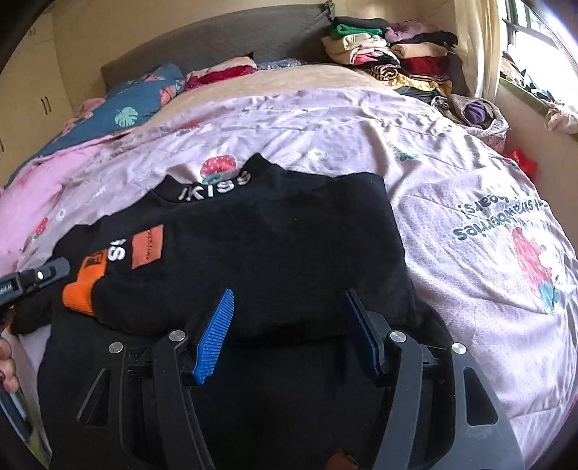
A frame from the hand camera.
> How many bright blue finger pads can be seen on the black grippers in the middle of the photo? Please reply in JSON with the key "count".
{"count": 2}
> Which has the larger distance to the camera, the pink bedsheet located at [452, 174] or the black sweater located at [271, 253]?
The pink bedsheet
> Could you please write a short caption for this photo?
Dark garment spread on a bed
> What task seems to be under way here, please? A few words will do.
Folding clothes
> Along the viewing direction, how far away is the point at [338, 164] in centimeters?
27.8 cm
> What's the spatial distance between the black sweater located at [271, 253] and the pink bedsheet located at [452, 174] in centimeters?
27.7 cm
